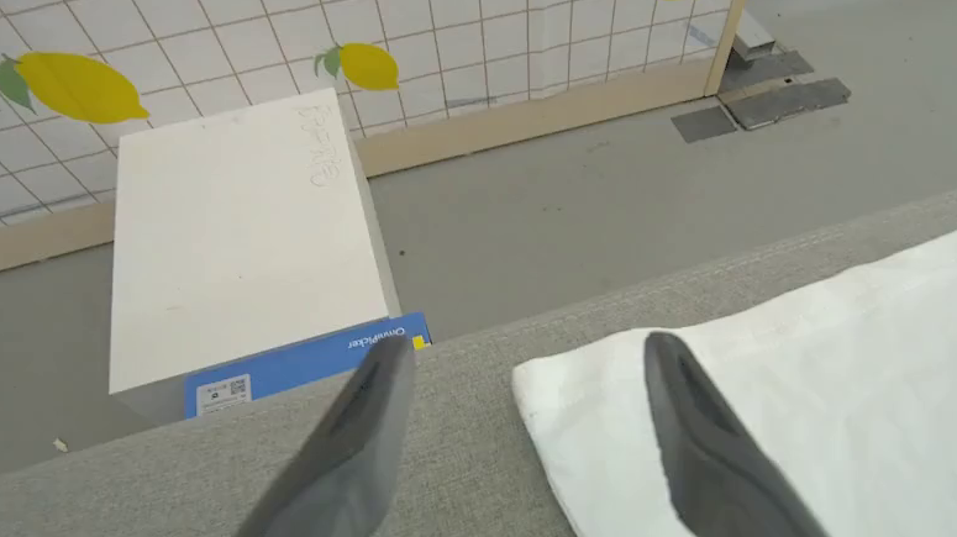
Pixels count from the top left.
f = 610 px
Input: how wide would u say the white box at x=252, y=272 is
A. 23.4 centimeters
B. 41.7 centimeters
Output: A
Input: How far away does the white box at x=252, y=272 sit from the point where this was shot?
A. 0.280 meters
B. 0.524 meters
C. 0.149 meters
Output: B
